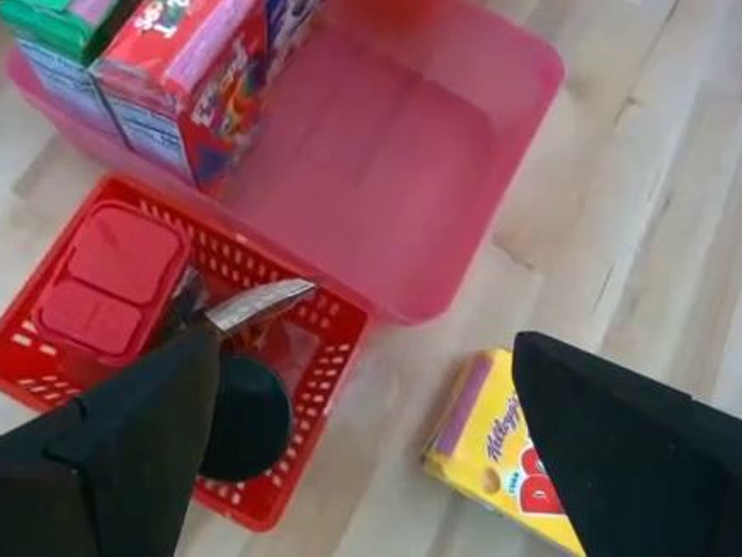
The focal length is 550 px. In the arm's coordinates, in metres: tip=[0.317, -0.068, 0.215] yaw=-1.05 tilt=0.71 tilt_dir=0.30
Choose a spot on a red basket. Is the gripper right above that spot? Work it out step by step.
Red basket: at (266, 499)
Spot straight below the gripper: (297, 395)
Gap right in the picture ≈ -0.003 m
Gap up in the picture ≈ -0.040 m
Picture right, in the arm's axes = (cos(yaw), sin(yaw)) = (cos(-1.05), sin(-1.05)) = (0.498, -0.867)
Picture up, in the arm's axes = (-sin(yaw), cos(yaw)) = (0.867, 0.498)
Move = gap right × picture right + gap up × picture up = -0.003 × (0.498, -0.867) + (-0.040) × (0.867, 0.498) = (-0.036, -0.017) m
New position = tip + move = (0.317, -0.068) + (-0.036, -0.017) = (0.281, -0.085) m
Length of the move = √((-0.036)² + (-0.017)²) = 0.040 m
Lined up (within 0.02 m)? 0.040 ≥ 0.02, so no
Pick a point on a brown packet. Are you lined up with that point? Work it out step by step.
Brown packet: at (254, 307)
Spot straight below the gripper: (297, 395)
Gap right in the picture ≈ -0.015 m
Gap up in the picture ≈ 0.035 m
Picture right, in the arm's axes = (cos(yaw), sin(yaw)) = (cos(-1.05), sin(-1.05)) = (0.498, -0.867)
Picture up, in the arm's axes = (-sin(yaw), cos(yaw)) = (0.867, 0.498)
Move = gap right × picture right + gap up × picture up = -0.015 × (0.498, -0.867) + 0.035 × (0.867, 0.498) = (0.023, 0.030) m
New position = tip + move = (0.317, -0.068) + (0.023, 0.030) = (0.340, -0.038) m
Length of the move = √(0.023² + 0.030²) = 0.038 m
Lined up (within 0.02 m)? 0.038 ≥ 0.02, so no
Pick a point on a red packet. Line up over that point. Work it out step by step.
Red packet: at (118, 276)
Spot straight below the gripper: (297, 395)
Gap right in the picture ≈ -0.071 m
Gap up in the picture ≈ 0.050 m
Picture right, in the arm's axes = (cos(yaw), sin(yaw)) = (cos(-1.05), sin(-1.05)) = (0.498, -0.867)
Picture up, in the arm's axes = (-sin(yaw), cos(yaw)) = (0.867, 0.498)
Move = gap right × picture right + gap up × picture up = -0.071 × (0.498, -0.867) + 0.050 × (0.867, 0.498) = (0.008, 0.086) m
New position = tip + move = (0.317, -0.068) + (0.008, 0.086) = (0.325, 0.018) m
Length of the move = √(0.008² + 0.086²) = 0.086 m
Already lined up (within 0.02 m)? 0.086 ≥ 0.02, so no
